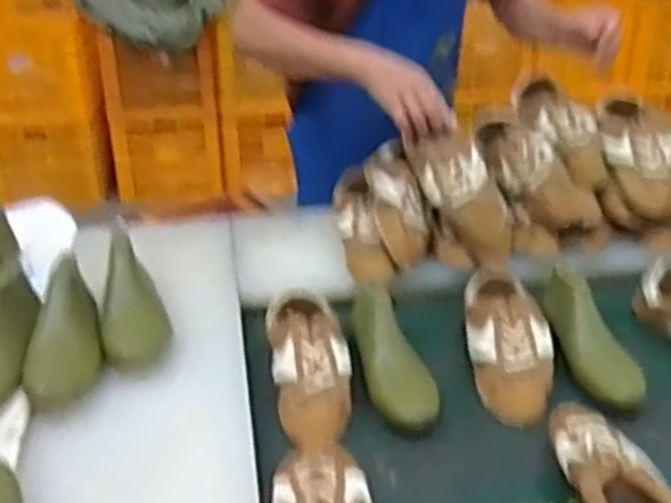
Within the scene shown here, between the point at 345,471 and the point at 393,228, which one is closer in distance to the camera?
the point at 345,471

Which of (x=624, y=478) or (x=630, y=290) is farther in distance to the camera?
(x=630, y=290)

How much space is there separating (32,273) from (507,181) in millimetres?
734

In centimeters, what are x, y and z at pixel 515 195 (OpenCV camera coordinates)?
(28.2, -8.8, 127.6)

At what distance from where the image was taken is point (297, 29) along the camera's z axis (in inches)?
50.89

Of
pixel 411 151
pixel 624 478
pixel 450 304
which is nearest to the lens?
pixel 624 478

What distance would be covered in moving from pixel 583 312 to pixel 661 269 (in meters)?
0.173

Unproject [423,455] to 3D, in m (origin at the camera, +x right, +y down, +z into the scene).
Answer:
(0.100, 0.234, 0.933)

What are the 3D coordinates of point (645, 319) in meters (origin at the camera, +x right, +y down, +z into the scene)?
(0.441, 0.097, 1.152)

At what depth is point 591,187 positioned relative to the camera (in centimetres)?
123.5

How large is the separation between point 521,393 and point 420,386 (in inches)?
4.92

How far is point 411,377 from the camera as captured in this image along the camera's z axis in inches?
38.38

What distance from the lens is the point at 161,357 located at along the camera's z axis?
1.008 m

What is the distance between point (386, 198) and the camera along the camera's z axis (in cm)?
123.9

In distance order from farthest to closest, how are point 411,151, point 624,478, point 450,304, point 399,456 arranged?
1. point 411,151
2. point 450,304
3. point 399,456
4. point 624,478

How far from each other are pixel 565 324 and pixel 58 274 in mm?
648

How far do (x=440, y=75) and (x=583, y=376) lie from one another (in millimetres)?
676

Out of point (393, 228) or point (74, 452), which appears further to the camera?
point (393, 228)

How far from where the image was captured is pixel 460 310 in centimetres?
113.7

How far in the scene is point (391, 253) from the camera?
3.941 ft

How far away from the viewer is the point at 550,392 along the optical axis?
1000 millimetres

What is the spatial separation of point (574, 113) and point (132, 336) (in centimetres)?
74.5

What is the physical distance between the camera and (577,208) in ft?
3.895
